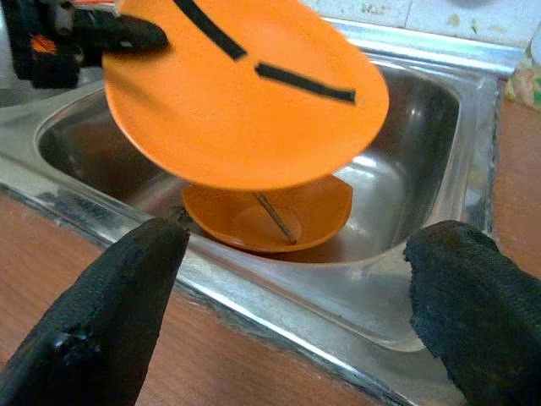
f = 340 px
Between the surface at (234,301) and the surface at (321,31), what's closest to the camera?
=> surface at (234,301)
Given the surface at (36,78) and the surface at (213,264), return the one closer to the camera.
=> surface at (213,264)
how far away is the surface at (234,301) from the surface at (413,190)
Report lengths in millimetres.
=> 344
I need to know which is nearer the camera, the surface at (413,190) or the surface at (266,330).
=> surface at (266,330)
